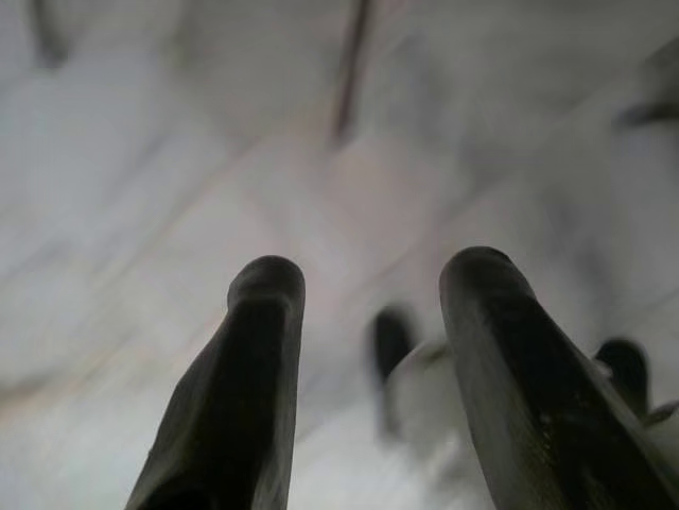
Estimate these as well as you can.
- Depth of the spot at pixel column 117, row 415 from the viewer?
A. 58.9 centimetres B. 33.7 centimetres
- A. 58.9 centimetres
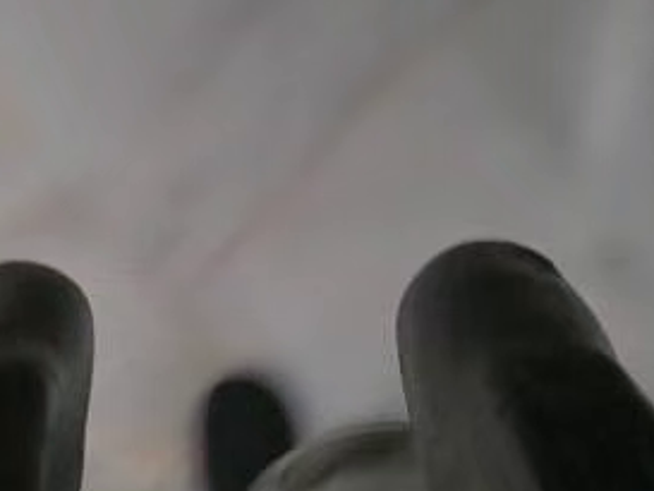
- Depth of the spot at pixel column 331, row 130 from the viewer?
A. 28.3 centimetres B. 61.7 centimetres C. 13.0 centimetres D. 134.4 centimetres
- B. 61.7 centimetres
